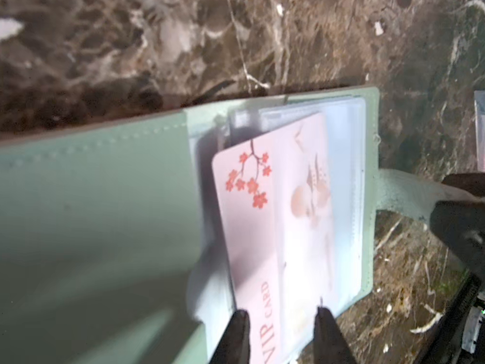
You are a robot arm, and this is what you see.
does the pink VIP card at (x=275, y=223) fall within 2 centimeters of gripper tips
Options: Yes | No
No

